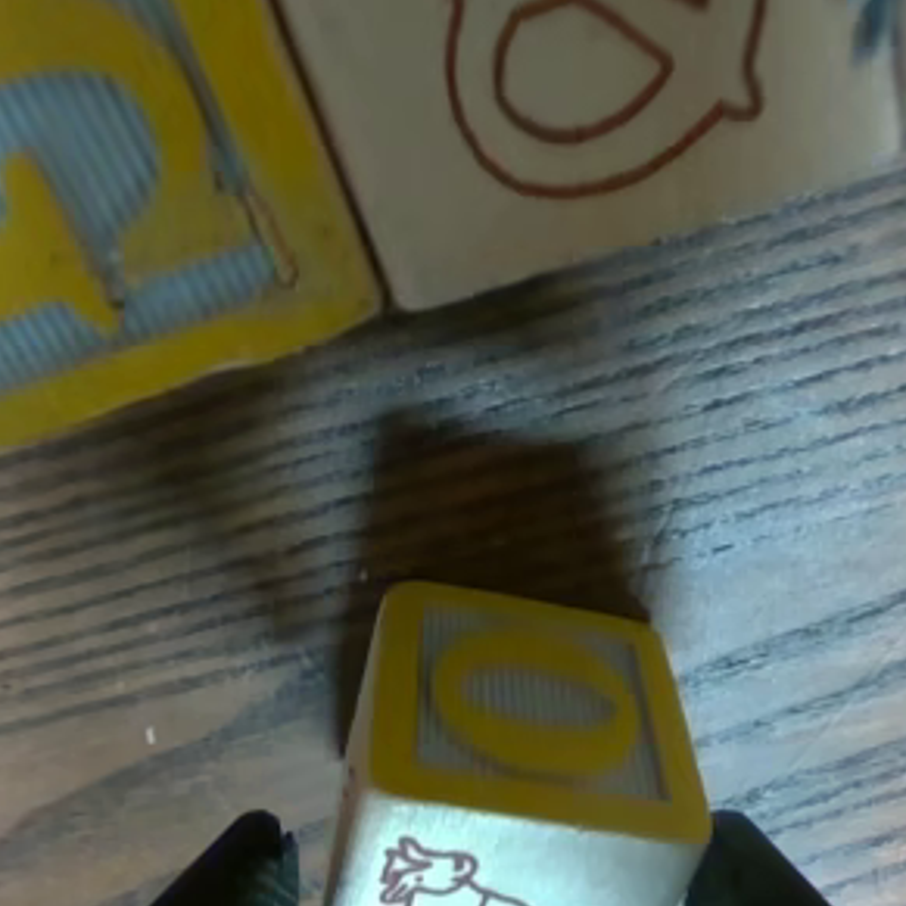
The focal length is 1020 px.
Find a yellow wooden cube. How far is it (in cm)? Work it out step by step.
Position in the image: (524, 807)
Endpoints: (348, 793), (705, 846)
Apparent size = √((705 - 348)² + (846 - 793)²) = 361 px
True size ≈ 3.0 cm
Depth = focal length × true size / apparent size = 1020 × 3.0 / 361 = 8.5 cm
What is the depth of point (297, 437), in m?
0.10
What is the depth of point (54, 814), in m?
0.12
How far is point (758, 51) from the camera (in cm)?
5.1
